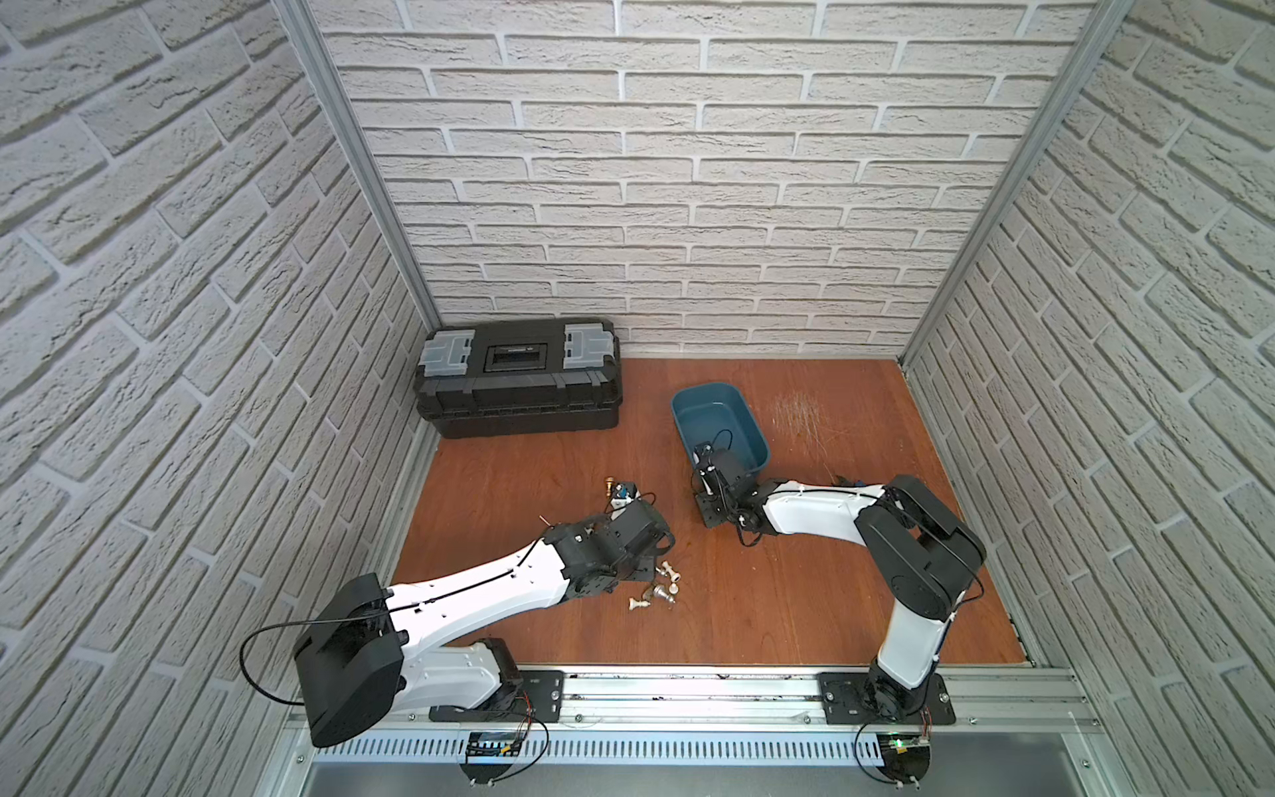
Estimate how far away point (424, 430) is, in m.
1.136
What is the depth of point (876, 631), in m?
0.822
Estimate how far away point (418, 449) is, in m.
1.107
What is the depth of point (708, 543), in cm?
92.0
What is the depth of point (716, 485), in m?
0.775
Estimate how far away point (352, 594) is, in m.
0.437
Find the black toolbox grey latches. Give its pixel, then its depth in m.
(537, 376), 0.954 m
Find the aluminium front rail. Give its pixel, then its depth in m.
(605, 701), 0.770 m
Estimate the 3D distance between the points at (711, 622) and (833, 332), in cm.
76.6
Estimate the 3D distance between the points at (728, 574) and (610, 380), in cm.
43.2
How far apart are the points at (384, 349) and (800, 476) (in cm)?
89.8
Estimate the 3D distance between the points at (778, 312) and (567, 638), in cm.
84.6
